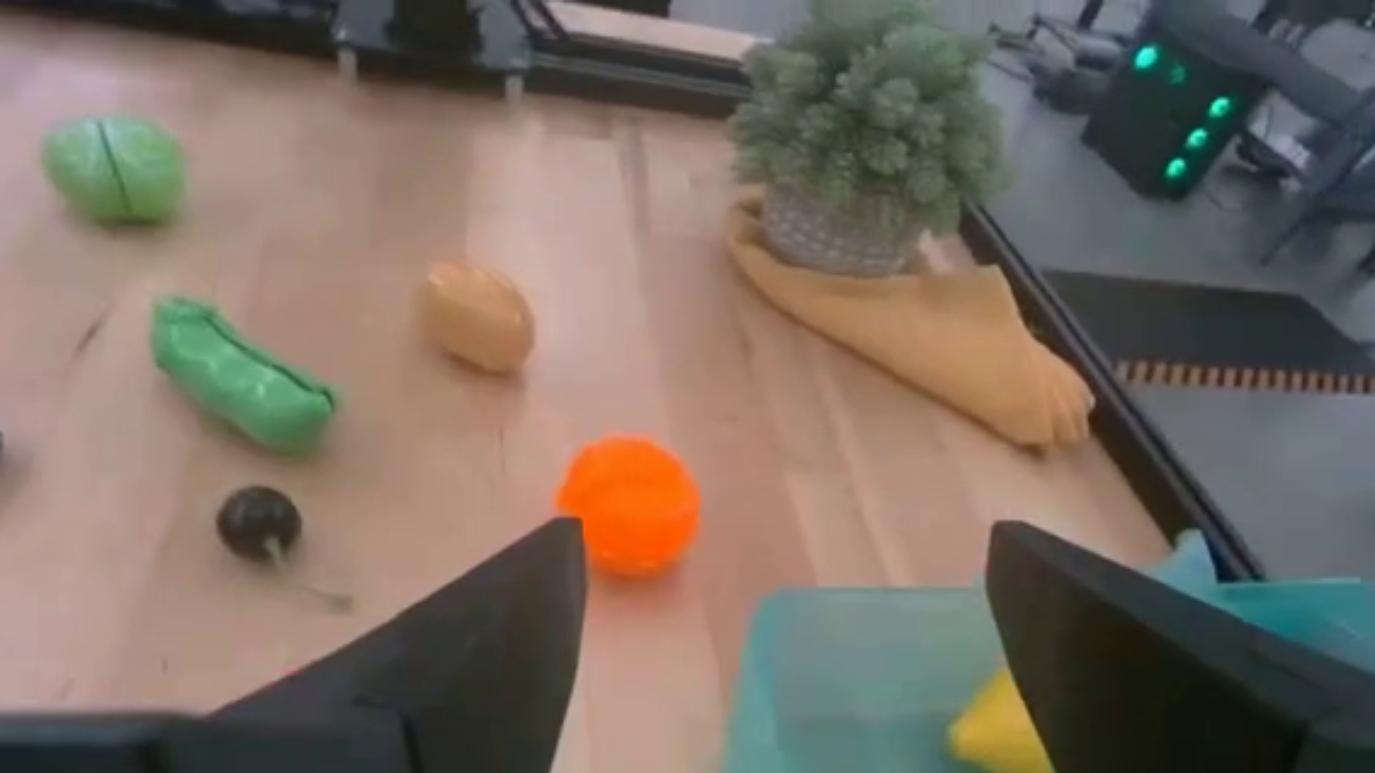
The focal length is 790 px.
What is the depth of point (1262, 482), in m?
1.922
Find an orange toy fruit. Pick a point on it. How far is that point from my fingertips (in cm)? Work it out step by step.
Where the fingertips would meet: at (773, 564), depth ≈ 10.9 cm
Orange toy fruit: at (632, 497), depth ≈ 28.2 cm
Forward = object depth − fingertip depth = 28.2 − 10.9 = 17.3 cm
Right of the fingertips ≈ -3.3 cm
Down from the fingertips ≈ 0.5 cm
Straight-line distance = √(forward² + right² + down²) = √(17.3² + (-3.3)² + 0.5²) = 17.6 cm
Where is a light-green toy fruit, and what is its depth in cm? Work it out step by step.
Position in the image: (112, 161)
Edges: (112, 117), (112, 222)
Size in the image = 222 − 117 = 105 px
Physical size ≈ 4.6 cm
Distance = focal length × physical size / size in the image = 790 × 4.6 / 105 = 34.6 cm
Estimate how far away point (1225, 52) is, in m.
2.769
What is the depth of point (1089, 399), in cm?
40.4
